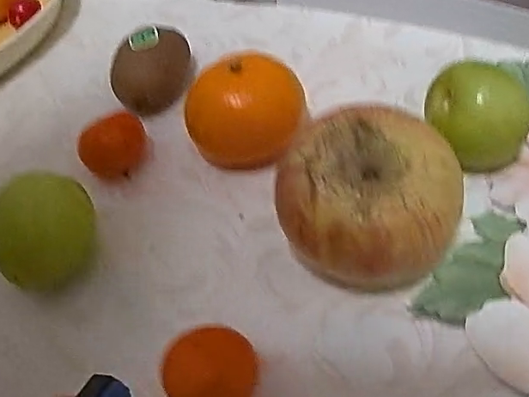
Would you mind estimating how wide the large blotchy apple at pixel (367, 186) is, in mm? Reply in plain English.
The span of the large blotchy apple at pixel (367, 186) from edge to edge is 68 millimetres.
